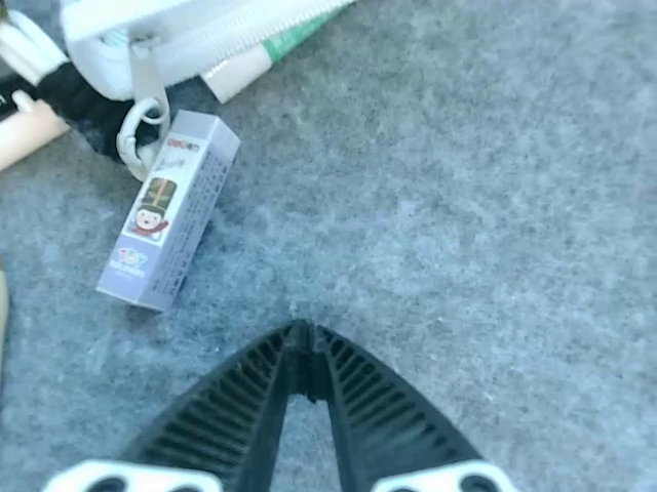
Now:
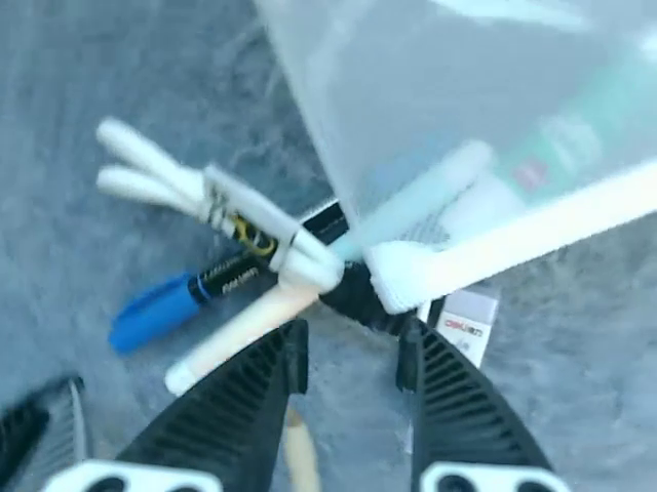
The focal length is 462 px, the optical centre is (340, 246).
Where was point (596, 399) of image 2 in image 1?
[330, 257]
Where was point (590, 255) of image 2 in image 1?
[329, 113]
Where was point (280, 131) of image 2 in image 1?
out of view
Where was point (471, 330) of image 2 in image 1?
[189, 146]
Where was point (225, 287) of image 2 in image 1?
out of view
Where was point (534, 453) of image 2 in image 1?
on the gripper
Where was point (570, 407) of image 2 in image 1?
[302, 266]
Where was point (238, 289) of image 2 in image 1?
out of view
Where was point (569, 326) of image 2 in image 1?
[307, 181]
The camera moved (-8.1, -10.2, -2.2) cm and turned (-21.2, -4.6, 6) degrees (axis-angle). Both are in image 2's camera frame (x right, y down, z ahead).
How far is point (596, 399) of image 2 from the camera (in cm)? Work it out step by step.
Same point in image 1: (330, 257)
Lens distortion: small
Without the rotation = (330, 257) rotated by (21.2, 4.6, -6) degrees = (360, 78)
Shift in y = 78 - 399 = -321 px
Pixels from centre = 78 - 246 = -168 px
Depth = (focal length · move down - pixels from centre · move ahead) / shift = (462 · (-10.2) - (-168) · (-2.2)) / (-321) = (-4712.4 - 369.6) / (-321) = -5082 / (-321) = 15.8 cm
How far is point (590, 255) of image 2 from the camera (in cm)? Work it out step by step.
Same point in image 1: (329, 113)
Lens distortion: small
Without the rotation = (329, 113) rotated by (21.2, 4.6, -6) degrees = (341, -105)
Shift in y = -105 - 255 = -360 px
Pixels from centre = -105 - 246 = -351 px
Depth = (focal length · move down - pixels from centre · move ahead) / shift = (462 · (-10.2) - (-351) · (-2.2)) / (-360) = (-4712.4 - 772.2) / (-360) = -5484.6 / (-360) = 15.2 cm
